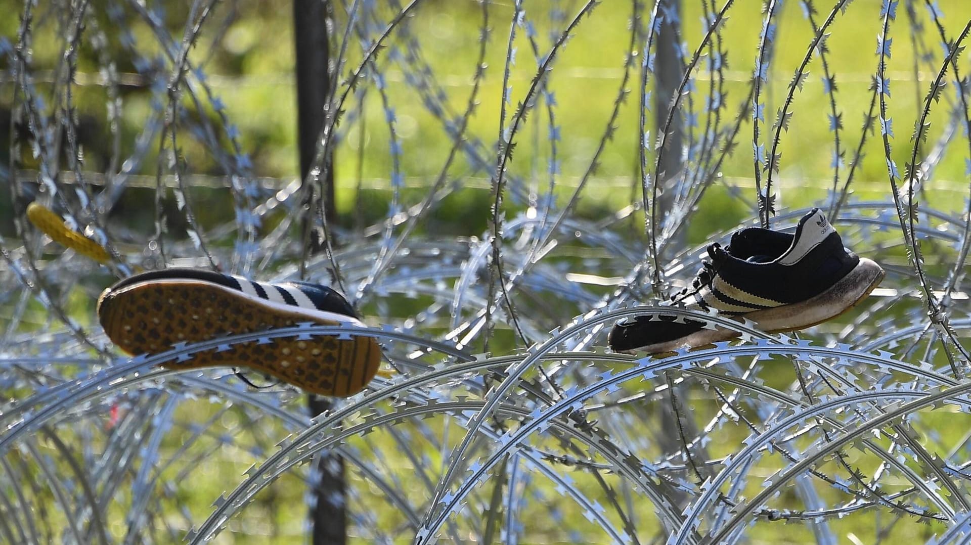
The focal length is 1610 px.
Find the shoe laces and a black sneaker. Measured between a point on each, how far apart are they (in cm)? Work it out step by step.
Shoe laces: at (704, 274), depth ≈ 153.7 cm
Black sneaker: at (238, 313), depth ≈ 151.7 cm
Difference across the image ≈ 44.5 cm
Depth difference = 153.7 − 151.7 = 2.0 cm
Straight-line distance = √(difference across the image² + depth difference²) = √(44.5² + 2.0²) = 44.5 cm
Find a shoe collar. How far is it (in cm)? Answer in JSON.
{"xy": [781, 241], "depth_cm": 155.2}
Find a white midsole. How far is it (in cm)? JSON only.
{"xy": [259, 301], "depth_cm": 152.1}
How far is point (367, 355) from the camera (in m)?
1.504
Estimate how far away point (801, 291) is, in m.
1.475
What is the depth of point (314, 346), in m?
1.515
